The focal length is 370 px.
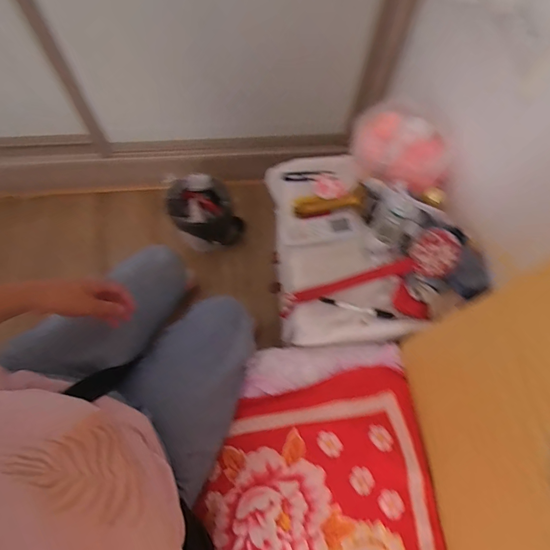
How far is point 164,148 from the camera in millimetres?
1205

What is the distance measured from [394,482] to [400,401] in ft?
0.407

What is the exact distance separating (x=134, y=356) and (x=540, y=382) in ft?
1.837

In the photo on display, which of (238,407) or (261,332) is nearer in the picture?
(238,407)

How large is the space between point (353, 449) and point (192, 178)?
0.889 m

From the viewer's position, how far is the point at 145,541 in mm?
265

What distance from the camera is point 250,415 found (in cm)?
63.9

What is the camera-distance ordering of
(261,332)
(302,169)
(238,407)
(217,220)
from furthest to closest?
(261,332) > (217,220) > (302,169) > (238,407)

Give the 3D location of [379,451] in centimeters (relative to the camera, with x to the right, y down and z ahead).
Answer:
(16.2, 27.2, 57.3)

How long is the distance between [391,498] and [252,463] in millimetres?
215

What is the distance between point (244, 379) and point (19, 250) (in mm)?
1141

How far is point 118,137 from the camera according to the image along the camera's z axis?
1.158 meters

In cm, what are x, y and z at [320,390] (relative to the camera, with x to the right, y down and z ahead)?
(7.8, 19.9, 63.8)

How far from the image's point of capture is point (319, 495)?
1.834 feet

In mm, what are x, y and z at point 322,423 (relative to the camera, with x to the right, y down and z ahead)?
(76, 241, 600)

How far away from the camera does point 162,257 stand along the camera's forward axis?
2.275 ft

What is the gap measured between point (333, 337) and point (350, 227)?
9.23 inches

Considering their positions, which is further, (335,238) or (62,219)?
(62,219)

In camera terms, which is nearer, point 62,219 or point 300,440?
point 300,440

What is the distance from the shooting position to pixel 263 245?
1.315 m

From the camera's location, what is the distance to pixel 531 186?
2.053 ft

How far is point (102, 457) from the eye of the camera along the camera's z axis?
27.1 cm

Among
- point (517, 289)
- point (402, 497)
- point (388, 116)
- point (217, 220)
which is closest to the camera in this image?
point (517, 289)
